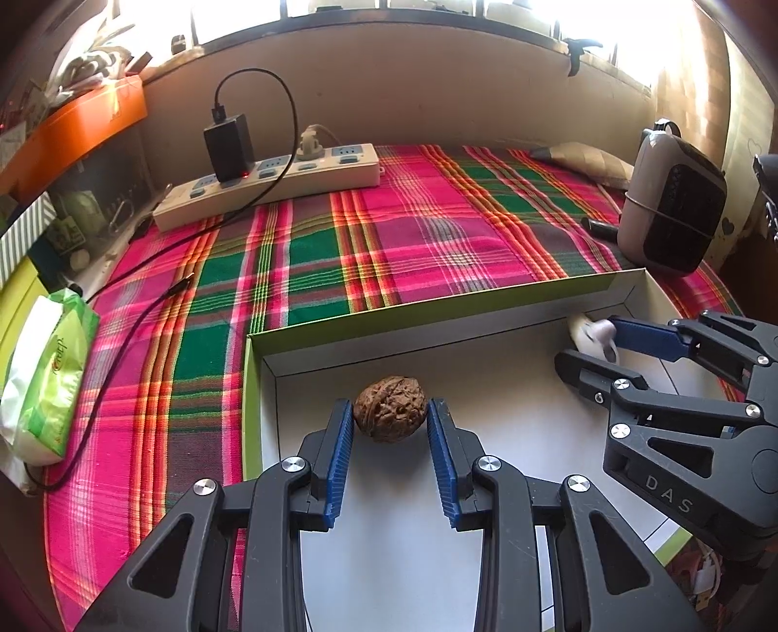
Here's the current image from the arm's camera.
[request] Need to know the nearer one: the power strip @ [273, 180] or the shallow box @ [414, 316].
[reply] the shallow box
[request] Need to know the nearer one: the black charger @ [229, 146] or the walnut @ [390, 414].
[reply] the walnut
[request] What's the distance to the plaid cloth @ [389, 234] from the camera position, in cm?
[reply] 21.6 centimeters
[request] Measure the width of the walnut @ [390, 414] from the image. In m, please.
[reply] 0.029 meters
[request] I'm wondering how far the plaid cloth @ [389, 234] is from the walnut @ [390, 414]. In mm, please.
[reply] 150 millimeters
